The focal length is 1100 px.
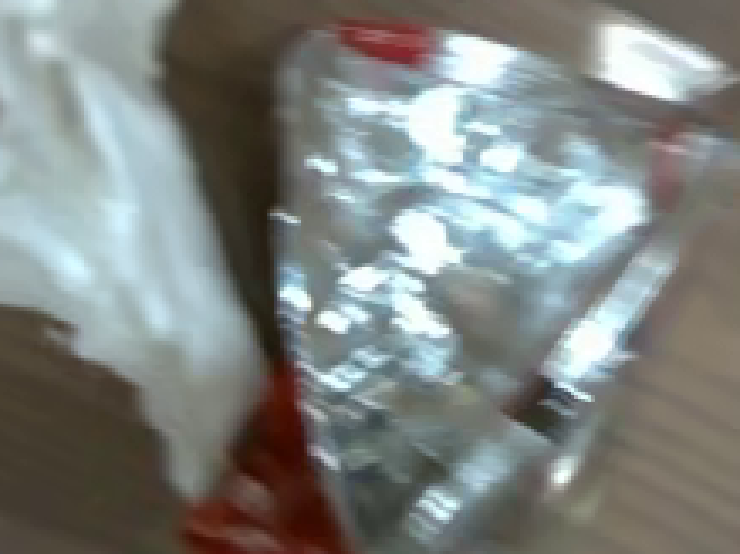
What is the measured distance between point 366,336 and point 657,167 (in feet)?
0.224

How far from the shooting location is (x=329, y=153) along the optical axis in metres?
0.201

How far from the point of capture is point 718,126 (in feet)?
0.809

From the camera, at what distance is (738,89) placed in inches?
9.71

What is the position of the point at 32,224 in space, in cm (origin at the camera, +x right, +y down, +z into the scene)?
(-6.4, -1.1, 22.1)

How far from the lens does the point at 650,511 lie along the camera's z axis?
248mm

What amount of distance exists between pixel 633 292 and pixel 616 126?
0.034 m

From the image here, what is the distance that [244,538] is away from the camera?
0.661 feet

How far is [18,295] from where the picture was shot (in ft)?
0.746

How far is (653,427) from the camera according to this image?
0.248 m

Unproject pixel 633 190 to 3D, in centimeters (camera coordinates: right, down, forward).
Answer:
(5.3, -1.7, 21.5)

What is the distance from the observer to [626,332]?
0.212 metres

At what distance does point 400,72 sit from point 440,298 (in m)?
0.043

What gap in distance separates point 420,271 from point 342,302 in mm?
16

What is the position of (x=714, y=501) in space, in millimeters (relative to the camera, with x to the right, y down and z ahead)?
(79, 51, 248)

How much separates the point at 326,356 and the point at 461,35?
0.073 metres

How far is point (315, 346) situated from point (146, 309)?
0.138ft

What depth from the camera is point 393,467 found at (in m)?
0.199
